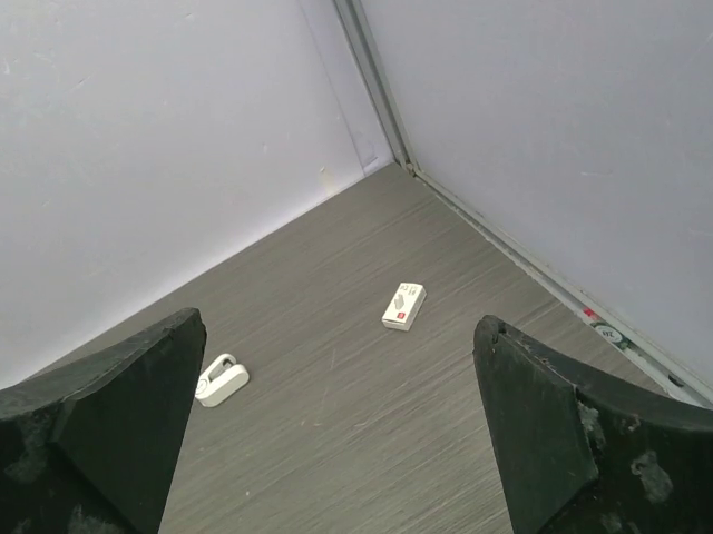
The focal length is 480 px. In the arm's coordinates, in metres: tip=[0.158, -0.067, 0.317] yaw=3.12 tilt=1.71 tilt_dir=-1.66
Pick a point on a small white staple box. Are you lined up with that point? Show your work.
Small white staple box: at (400, 314)
Spot straight below the gripper: below the image
Offset right in the image: about -0.057 m
Offset up in the image: about 0.273 m
Image right, in the arm's axes = (cos(yaw), sin(yaw)) = (cos(3.12), sin(3.12)) = (-1.000, 0.022)
Image up, in the arm's axes = (-sin(yaw), cos(yaw)) = (-0.022, -1.000)
Move = offset right * image right + offset up * image up = -0.057 * (-1.000, 0.022) + 0.273 * (-0.022, -1.000) = (0.051, -0.274) m
Target = tip + move = (0.158, -0.067) + (0.051, -0.274) = (0.209, -0.341) m
Distance to move = sqrt(0.051^2 + (-0.274)^2) = 0.279 m
Lined up (within 0.02 m)? 0.279 >= 0.02, so no
